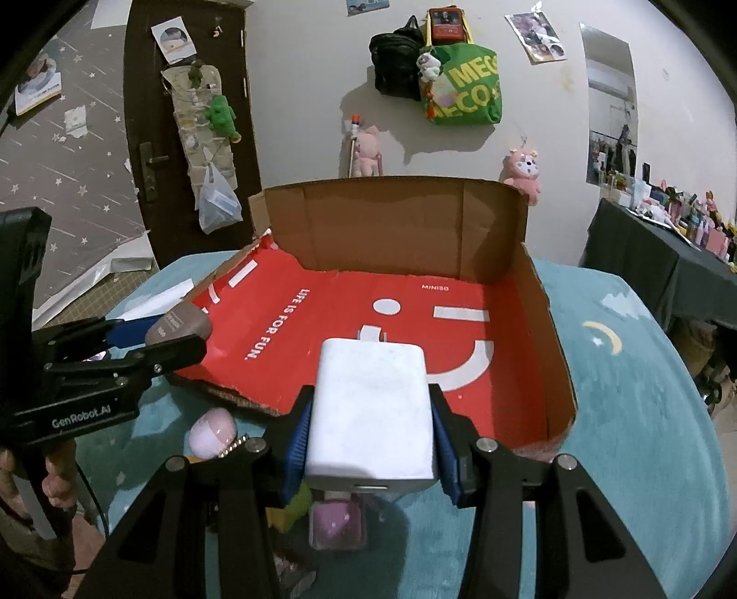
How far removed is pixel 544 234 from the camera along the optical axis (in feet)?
3.81

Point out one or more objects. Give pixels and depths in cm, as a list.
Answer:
- charger (373, 410): 9.5 cm
- pink bottle (338, 525): 13.4 cm
- green bag (465, 88): 76.9 cm

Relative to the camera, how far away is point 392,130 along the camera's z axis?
43.51 inches

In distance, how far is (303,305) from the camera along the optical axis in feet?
1.16

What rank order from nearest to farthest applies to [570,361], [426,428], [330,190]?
[426,428] < [570,361] < [330,190]

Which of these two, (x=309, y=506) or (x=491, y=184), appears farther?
(x=491, y=184)

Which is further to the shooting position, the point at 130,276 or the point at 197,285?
the point at 130,276

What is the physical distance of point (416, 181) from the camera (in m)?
0.31

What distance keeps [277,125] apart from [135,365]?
1.61 m

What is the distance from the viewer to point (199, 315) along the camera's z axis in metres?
0.16

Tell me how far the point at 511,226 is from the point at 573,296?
0.15m

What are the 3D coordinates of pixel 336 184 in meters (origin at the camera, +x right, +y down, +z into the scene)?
(-0.043, -0.178, 0.340)

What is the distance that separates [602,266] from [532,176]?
0.53 m

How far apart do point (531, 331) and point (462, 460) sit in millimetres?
200

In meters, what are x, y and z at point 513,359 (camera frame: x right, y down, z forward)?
(0.133, 0.037, 0.236)

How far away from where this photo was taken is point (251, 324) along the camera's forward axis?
1.061 ft

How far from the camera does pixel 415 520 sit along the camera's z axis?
5.81 inches

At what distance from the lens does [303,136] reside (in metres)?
1.24
